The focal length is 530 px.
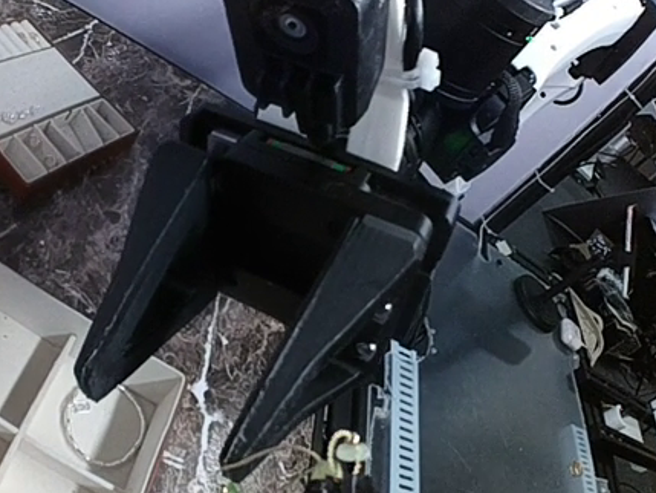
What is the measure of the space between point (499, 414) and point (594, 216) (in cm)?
321.9

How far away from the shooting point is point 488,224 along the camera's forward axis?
0.89 m

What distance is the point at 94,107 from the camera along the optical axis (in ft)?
1.61

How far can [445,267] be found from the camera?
761mm

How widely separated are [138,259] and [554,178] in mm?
794

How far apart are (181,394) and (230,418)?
83 mm

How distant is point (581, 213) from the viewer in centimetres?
338.5

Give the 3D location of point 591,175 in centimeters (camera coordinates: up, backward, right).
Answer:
(55.1, -382.1, 210.8)

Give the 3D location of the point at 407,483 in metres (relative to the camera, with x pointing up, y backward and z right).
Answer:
(-0.232, -0.476, 0.077)

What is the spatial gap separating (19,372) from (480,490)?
475 millimetres

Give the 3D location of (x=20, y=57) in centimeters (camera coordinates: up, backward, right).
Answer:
(19.5, -46.2, -32.4)

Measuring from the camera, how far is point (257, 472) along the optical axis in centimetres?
39.7

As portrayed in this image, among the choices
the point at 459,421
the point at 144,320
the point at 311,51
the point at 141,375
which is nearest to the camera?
the point at 311,51

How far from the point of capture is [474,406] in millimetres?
609

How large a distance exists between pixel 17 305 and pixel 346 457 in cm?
31.8

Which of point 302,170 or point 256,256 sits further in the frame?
point 256,256

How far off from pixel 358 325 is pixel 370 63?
0.222 feet

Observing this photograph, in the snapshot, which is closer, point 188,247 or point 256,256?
point 188,247

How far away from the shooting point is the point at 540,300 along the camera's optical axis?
0.86m

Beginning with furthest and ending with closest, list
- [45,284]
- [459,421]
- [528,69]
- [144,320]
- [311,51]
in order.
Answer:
[459,421]
[45,284]
[528,69]
[144,320]
[311,51]

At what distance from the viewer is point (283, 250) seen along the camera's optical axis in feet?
0.60

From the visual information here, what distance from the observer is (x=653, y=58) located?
25.67 inches

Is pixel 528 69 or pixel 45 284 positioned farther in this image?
pixel 45 284
